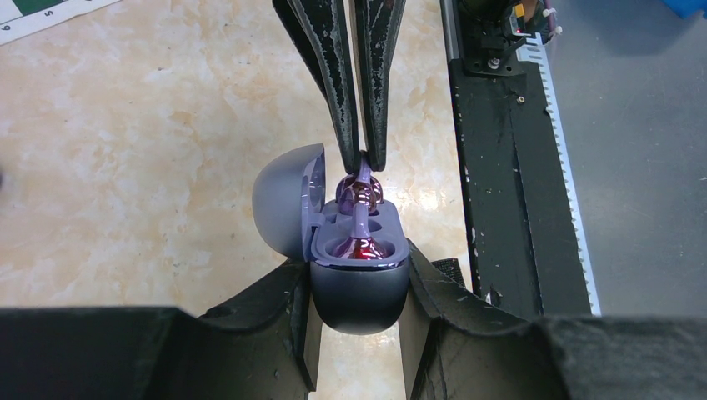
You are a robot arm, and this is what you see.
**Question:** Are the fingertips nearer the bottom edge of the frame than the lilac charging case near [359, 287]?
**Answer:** no

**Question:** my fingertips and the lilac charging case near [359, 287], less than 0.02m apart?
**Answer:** no

